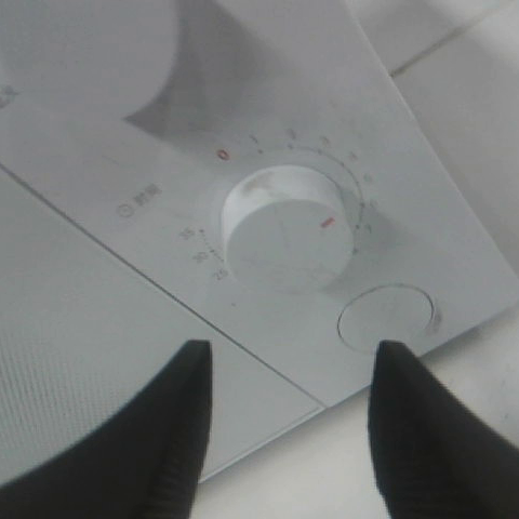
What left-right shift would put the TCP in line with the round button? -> 2.9 cm to the right.
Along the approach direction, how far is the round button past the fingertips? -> 7.5 cm.
